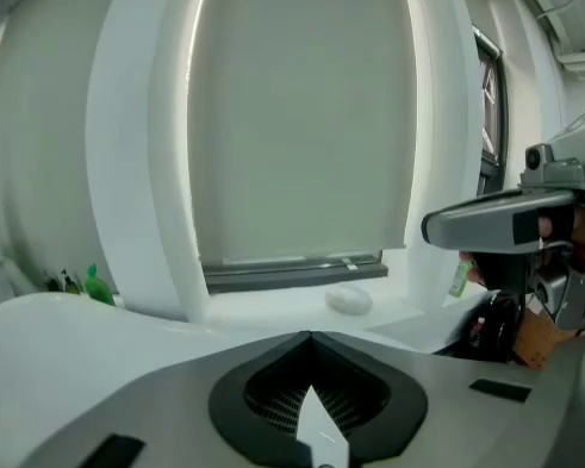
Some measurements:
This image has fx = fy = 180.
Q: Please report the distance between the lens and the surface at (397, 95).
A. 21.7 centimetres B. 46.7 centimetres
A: B.
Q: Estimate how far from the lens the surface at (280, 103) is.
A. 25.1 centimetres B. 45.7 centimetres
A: B.
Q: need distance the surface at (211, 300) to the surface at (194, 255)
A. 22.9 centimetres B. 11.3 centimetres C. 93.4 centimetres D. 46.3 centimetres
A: A.
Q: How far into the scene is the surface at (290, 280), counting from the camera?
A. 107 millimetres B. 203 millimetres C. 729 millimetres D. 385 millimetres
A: C.
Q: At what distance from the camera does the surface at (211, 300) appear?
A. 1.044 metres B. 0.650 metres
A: B.
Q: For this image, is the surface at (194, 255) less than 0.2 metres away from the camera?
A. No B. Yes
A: A.
